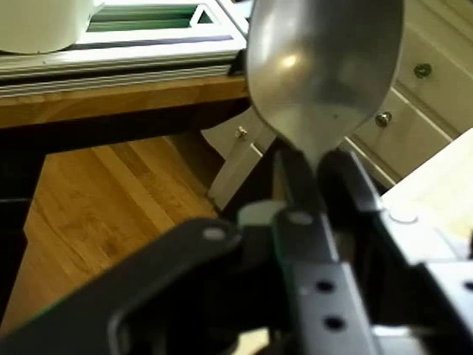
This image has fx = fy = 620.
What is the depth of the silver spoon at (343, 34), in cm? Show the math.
True span ≈ 4.1 cm
Opposite edges: (253, 14), (401, 47)
Span in pixels = sqrt((401 - 253)^2 + (47 - 14)^2) = 152 px
Depth = focal length * true span / span in pixels = 620 * 4.1 / 152 = 16.7 cm
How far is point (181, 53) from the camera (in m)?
0.60
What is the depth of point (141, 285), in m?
0.10
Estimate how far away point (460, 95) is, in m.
1.15
